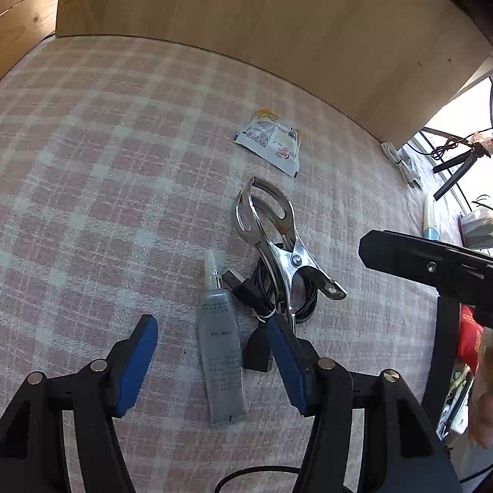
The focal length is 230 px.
Give your best guess for how wide the grey tube seen at <222, 353> is. Use mm. Answer: 25 mm
Taking depth into account, what's the distance between the metal spring clamp seen at <285, 258> and the grey tube seen at <222, 353> in mm? Answer: 69 mm
